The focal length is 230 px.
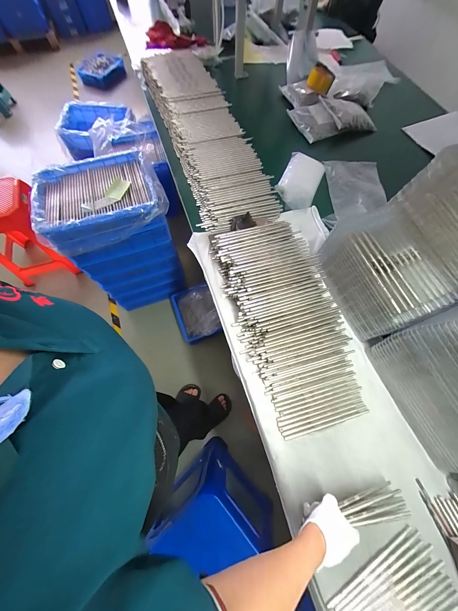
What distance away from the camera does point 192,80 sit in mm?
900

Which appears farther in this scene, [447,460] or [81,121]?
[81,121]

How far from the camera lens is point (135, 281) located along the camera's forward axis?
1147 millimetres

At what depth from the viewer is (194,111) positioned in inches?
33.30

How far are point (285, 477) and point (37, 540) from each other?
46.7 centimetres

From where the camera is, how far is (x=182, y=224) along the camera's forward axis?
5.157 feet

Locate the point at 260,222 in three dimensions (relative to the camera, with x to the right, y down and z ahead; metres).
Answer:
(0.096, -0.253, 0.695)

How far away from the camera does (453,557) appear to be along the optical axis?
0.43m

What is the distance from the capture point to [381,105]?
0.95m

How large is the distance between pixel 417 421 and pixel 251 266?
0.51 metres

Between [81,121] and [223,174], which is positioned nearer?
[223,174]

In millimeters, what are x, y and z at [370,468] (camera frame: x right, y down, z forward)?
(304, 349, 490)

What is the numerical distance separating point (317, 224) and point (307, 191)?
0.495ft

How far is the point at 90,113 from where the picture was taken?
1.47 metres

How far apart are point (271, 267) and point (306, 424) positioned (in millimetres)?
382

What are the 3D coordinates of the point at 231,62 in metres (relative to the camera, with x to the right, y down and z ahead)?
(0.012, -1.114, 1.046)

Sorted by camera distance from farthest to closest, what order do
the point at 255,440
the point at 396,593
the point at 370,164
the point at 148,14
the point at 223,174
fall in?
the point at 148,14, the point at 255,440, the point at 370,164, the point at 223,174, the point at 396,593

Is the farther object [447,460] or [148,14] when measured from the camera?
[148,14]

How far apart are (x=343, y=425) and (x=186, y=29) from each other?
6.174 feet

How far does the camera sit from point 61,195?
0.84m

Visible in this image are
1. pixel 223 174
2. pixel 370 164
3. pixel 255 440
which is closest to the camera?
pixel 223 174

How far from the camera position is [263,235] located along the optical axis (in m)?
0.64

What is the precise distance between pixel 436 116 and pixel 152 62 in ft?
3.75
